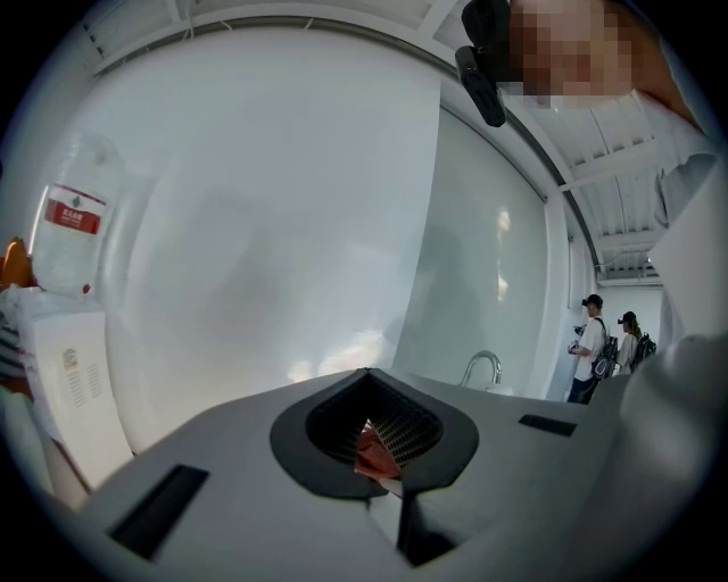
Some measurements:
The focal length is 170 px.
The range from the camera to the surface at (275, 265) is 416mm.
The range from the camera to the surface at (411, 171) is 541mm.
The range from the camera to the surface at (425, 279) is 723mm.
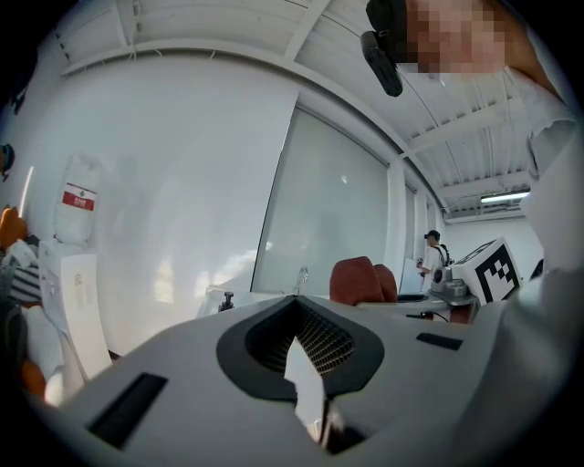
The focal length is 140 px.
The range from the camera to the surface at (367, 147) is 1602mm.
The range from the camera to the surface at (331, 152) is 1328mm.
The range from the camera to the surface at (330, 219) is 1241mm.
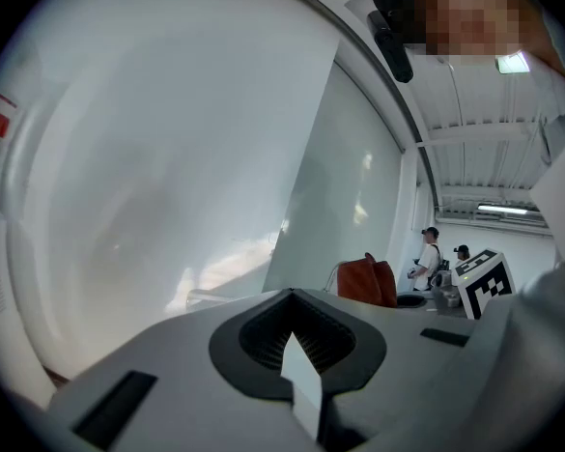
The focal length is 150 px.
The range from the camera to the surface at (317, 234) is 823mm.
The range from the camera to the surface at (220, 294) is 436mm.
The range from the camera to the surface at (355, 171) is 976mm.
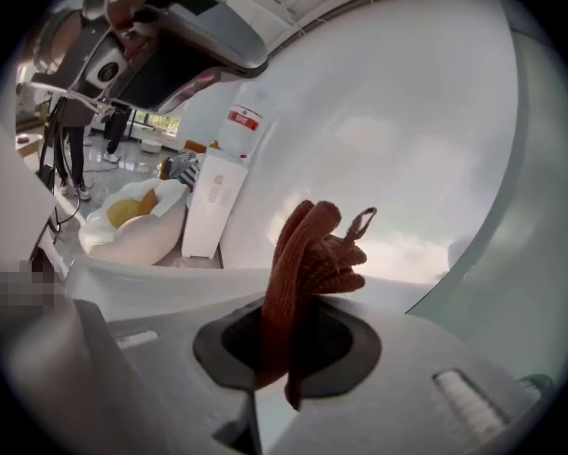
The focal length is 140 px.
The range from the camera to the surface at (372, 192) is 322mm.
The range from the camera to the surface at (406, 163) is 259mm.
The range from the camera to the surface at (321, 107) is 508mm.
